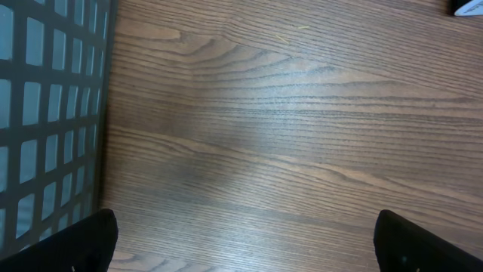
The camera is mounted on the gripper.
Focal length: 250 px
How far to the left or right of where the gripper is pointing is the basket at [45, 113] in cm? That's 13.6 cm to the left.
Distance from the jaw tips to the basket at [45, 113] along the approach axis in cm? The basket at [45, 113] is 8.7 cm ahead.
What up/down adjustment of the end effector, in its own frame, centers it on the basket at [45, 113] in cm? 1.3 cm up in the tool frame.
